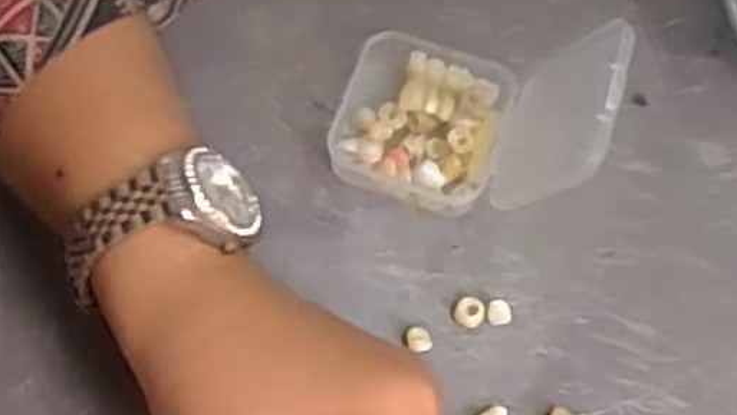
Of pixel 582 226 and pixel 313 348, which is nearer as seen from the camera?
pixel 313 348

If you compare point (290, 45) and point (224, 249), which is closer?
point (224, 249)

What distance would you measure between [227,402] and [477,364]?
0.344 ft

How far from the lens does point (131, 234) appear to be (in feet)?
0.885

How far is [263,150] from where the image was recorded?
0.354 m

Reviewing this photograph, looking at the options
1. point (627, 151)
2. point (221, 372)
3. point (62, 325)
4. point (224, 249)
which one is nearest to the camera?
point (221, 372)

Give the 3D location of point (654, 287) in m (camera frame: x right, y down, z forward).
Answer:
(0.097, 0.027, 0.342)

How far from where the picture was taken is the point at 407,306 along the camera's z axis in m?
0.334

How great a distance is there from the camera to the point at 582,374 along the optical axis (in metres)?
0.329

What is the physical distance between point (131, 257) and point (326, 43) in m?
0.134

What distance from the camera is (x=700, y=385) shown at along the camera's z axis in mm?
329

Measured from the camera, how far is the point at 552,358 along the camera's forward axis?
33.0 cm

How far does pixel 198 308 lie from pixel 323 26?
0.146 meters

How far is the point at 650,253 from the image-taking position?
1.135ft

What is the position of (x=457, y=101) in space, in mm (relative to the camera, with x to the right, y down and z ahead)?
(31, -37, 350)

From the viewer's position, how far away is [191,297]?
0.265 m

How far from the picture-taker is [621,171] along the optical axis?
0.356 meters

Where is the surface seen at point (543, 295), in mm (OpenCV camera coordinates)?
(59, 30, 338)

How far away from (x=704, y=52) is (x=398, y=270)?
14.4 centimetres

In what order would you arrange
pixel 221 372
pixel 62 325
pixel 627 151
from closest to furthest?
pixel 221 372 → pixel 62 325 → pixel 627 151

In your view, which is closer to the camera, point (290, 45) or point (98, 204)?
point (98, 204)

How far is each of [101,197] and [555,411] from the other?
157 mm

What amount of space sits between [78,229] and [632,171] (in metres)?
0.193
